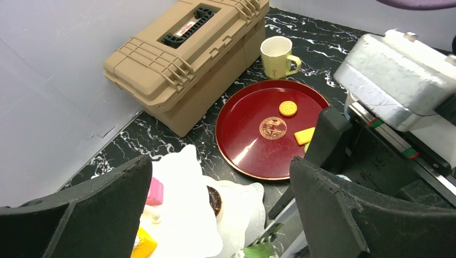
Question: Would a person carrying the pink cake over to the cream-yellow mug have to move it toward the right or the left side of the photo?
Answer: right

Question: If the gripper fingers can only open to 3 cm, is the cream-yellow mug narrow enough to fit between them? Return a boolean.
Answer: false

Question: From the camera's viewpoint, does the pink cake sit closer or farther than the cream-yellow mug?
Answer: closer

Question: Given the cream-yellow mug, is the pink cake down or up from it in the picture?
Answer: down

